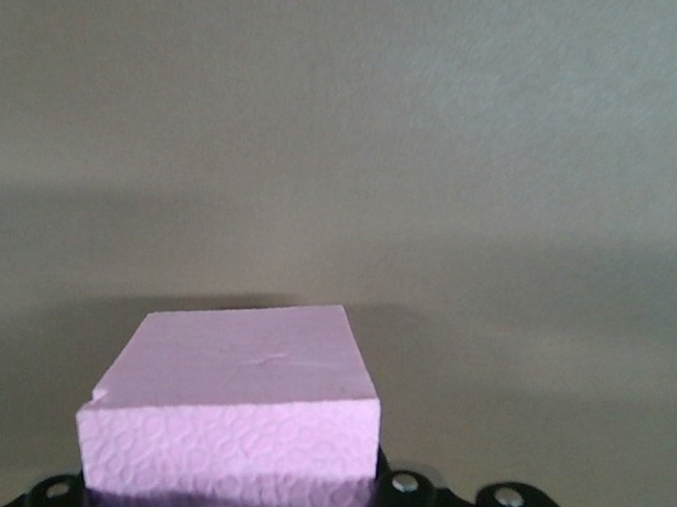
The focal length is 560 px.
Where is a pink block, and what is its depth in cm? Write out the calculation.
Location: (228, 427)
Endpoints: (79, 436), (377, 436)
Size in the image = 377 − 79 = 298 px
Actual size ≈ 6.0 cm
Depth = focal length × actual size ÷ size in the image = 560 × 6.0 ÷ 298 = 11.3 cm
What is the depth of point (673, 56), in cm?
19.2
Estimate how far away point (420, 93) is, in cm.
19.7
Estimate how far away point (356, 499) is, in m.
0.114
